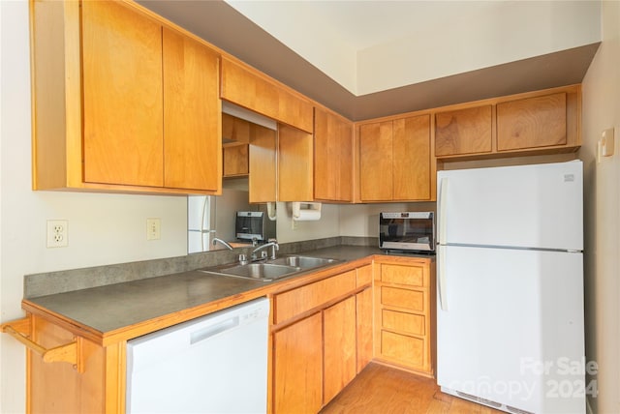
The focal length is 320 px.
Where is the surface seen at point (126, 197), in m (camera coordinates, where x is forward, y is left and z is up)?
(1.61, 0.92, 0.05)

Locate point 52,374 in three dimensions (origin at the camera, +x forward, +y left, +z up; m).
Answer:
(1.18, 0.95, -0.62)

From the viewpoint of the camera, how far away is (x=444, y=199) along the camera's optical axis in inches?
89.5

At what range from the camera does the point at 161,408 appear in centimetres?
108

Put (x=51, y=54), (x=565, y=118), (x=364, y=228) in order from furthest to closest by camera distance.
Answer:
(x=364, y=228) > (x=565, y=118) > (x=51, y=54)

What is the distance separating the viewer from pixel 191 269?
1.90 meters

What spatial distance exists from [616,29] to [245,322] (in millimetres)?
2070

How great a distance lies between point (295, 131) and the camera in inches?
98.7

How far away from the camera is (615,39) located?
4.65ft

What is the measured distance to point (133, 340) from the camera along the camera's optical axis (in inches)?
40.1

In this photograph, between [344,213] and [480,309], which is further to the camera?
[344,213]

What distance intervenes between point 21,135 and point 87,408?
1074mm

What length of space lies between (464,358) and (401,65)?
82.5 inches

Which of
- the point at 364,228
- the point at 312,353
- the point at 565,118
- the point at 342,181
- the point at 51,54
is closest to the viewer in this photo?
the point at 51,54

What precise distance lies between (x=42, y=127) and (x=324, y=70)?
151cm

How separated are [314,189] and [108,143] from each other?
1.52 metres

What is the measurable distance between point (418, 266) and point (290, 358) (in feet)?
4.19

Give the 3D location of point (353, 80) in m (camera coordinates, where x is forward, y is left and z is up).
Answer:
(2.42, -0.33, 0.96)

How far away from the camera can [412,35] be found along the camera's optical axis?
2.23 metres

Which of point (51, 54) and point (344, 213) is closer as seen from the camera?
point (51, 54)

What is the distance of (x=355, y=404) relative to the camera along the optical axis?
2.16 meters

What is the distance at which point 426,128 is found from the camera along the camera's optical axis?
275cm
